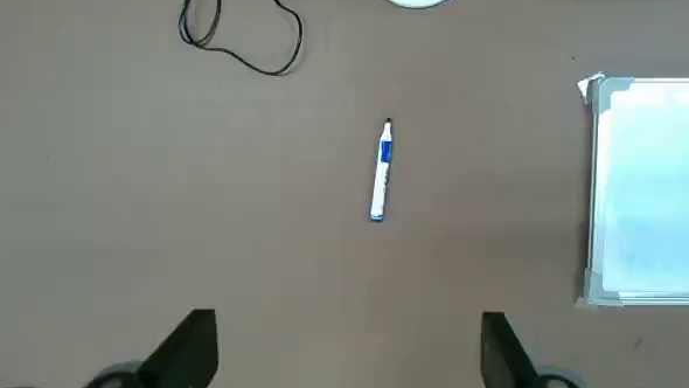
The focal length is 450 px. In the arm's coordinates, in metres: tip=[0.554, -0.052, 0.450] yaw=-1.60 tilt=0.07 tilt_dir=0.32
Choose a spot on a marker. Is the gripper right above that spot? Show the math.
Marker: pixel (381, 171)
Going straight down, the gripper lands at: (382, 188)
Gap right in the image ≈ -0.002 m
Gap up in the image ≈ 0.023 m
Image right, in the arm's axes = (cos(yaw), sin(yaw)) = (cos(-1.60), sin(-1.60)) = (-0.029, -1.000)
Image up, in the arm's axes = (-sin(yaw), cos(yaw)) = (1.000, -0.029)
Move = gap right × image right + gap up × image up = -0.002 × (-0.029, -1.000) + 0.023 × (1.000, -0.029) = (0.023, 0.001) m
Target = tip + move = (0.554, -0.052) + (0.023, 0.001) = (0.577, -0.051) m
Length of the move = √(0.023² + 0.001²) = 0.023 m
Lined up (within 0.02 m)? 0.023 ≥ 0.02, so no
